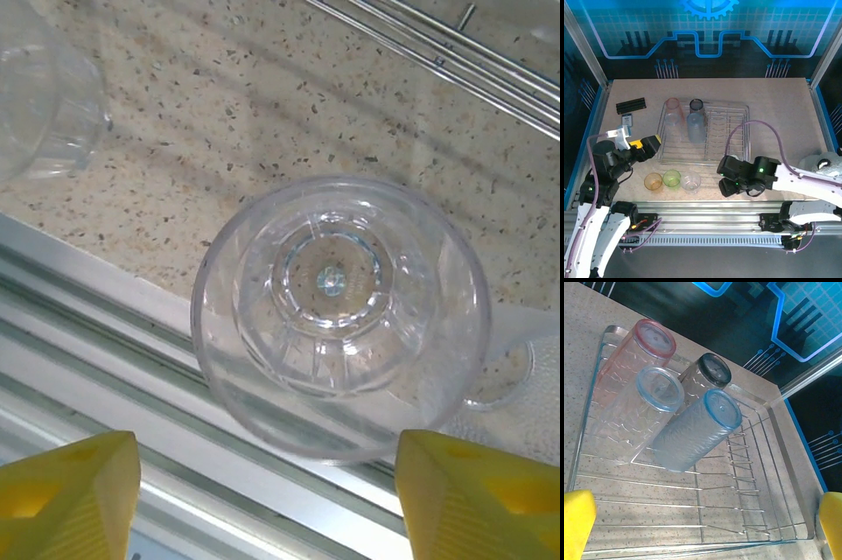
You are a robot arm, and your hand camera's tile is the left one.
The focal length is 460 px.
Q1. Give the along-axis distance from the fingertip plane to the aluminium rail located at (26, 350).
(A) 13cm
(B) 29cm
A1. A

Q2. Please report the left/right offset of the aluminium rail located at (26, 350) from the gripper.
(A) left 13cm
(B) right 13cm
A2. A

